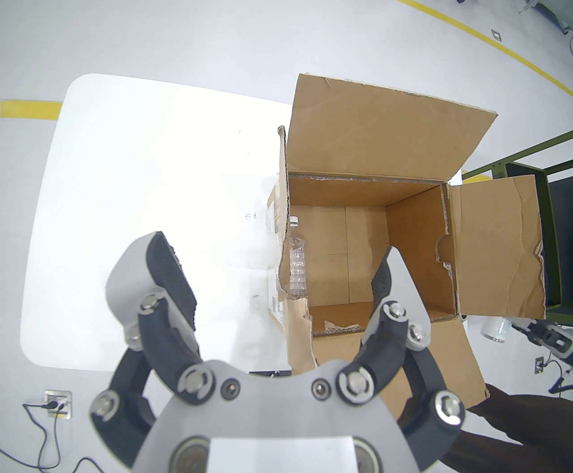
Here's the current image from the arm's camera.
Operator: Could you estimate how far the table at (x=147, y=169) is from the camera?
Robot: 42.3 cm
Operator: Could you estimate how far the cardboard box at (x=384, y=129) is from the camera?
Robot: 27.7 cm
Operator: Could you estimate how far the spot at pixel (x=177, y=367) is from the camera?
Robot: 6.3 cm
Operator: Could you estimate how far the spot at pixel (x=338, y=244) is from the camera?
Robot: 48.2 cm
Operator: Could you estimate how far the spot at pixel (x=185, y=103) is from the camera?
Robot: 45.0 cm
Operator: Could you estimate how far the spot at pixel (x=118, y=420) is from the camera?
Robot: 5.9 cm
